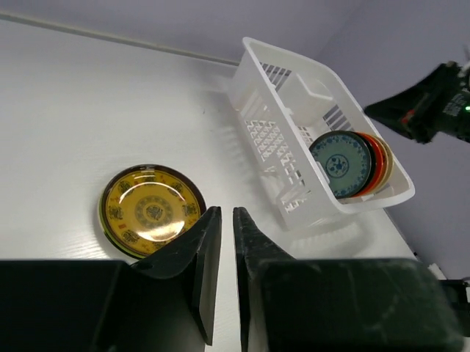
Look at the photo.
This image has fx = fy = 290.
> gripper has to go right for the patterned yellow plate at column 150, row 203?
no
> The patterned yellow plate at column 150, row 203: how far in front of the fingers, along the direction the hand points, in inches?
6.4
